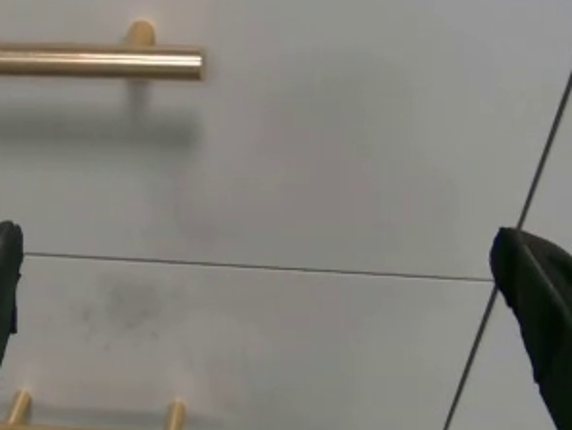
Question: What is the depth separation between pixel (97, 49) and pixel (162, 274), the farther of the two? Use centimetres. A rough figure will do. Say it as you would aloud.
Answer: eleven centimetres

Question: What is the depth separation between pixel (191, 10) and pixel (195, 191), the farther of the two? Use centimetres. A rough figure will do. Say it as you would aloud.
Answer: six centimetres

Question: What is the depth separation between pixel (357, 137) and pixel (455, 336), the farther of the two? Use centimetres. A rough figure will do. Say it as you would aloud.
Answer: eight centimetres

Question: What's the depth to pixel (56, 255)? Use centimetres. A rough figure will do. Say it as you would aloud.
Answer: thirty-three centimetres

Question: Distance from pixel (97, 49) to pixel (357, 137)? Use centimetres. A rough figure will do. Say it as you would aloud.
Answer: twelve centimetres

